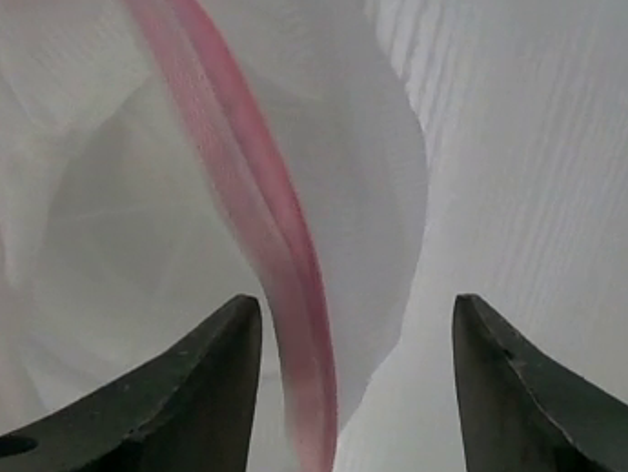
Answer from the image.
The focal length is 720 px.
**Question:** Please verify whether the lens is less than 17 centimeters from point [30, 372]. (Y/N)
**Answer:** N

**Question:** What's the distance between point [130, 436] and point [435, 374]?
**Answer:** 24.5 centimeters

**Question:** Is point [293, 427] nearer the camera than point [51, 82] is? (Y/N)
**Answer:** Y

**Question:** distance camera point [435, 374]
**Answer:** 31.0 centimeters

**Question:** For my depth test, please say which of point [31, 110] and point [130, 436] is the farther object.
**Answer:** point [31, 110]

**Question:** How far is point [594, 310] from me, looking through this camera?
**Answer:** 30.0 centimeters

